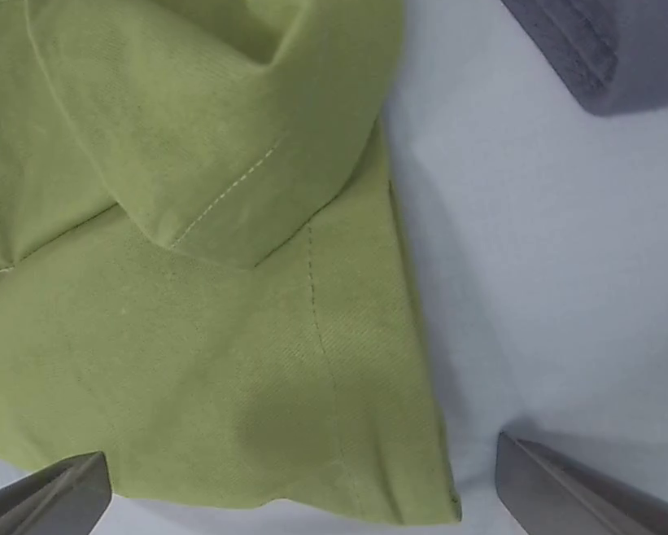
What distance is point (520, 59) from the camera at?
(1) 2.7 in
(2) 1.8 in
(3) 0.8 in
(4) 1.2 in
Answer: 1
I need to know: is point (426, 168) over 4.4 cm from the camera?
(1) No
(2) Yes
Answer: 2
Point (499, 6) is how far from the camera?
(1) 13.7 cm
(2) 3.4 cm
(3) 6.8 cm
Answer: 3
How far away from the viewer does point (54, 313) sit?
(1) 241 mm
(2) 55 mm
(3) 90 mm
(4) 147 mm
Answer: 4
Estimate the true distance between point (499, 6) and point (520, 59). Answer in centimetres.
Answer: 1.1 cm.
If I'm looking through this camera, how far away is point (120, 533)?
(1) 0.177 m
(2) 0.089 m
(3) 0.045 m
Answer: 1
